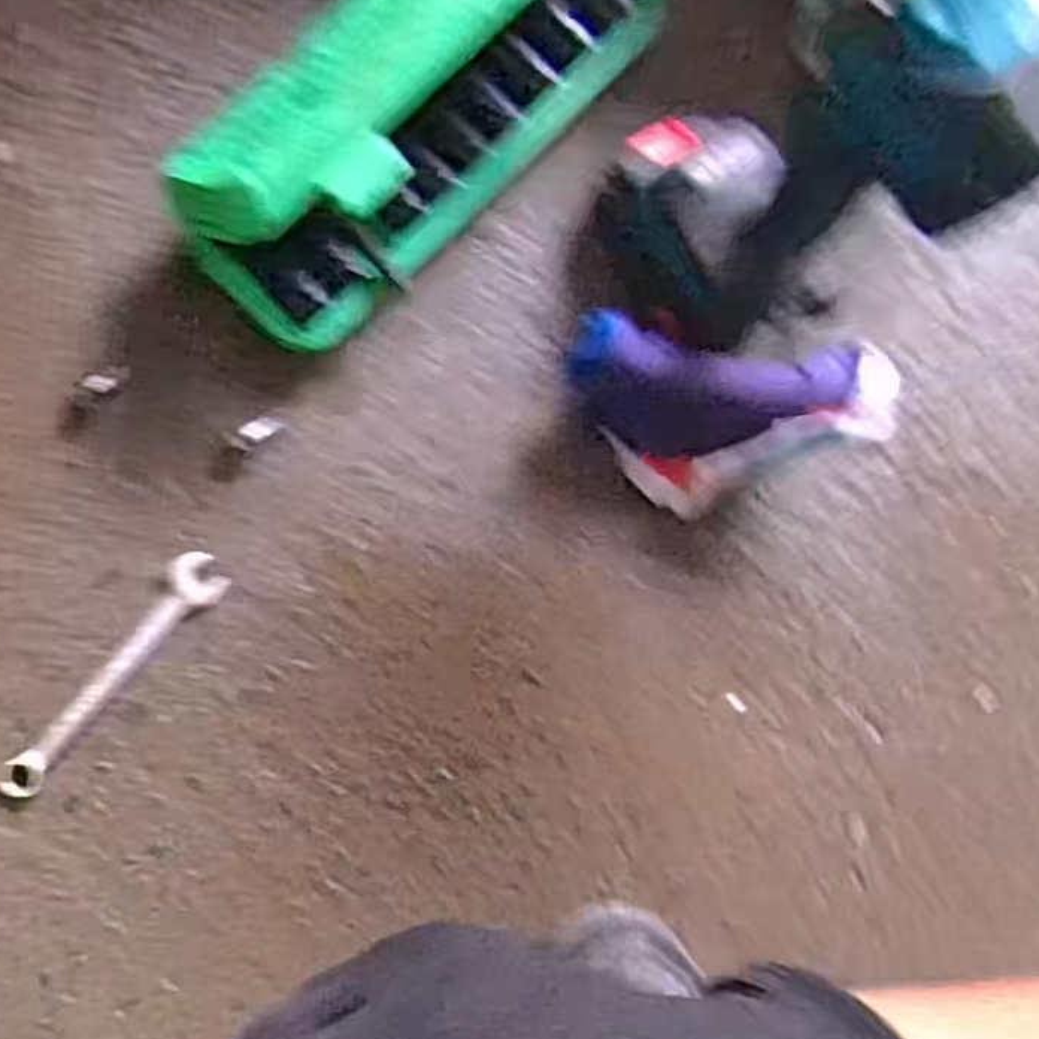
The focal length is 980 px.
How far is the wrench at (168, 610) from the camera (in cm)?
49.4
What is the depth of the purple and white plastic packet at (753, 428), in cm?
51.3
